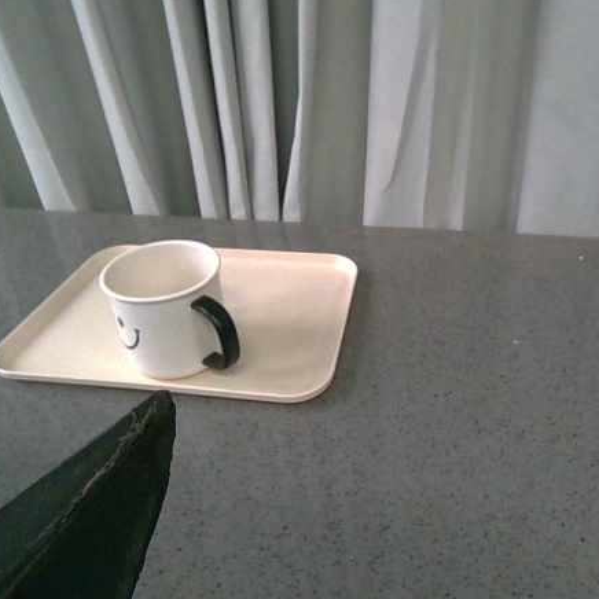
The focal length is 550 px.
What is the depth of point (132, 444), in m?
0.082
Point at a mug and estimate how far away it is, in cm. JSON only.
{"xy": [154, 301], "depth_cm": 41.3}
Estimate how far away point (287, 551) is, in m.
0.330
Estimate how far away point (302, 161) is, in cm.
66.9
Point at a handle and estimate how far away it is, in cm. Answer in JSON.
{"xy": [215, 313], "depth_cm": 42.7}
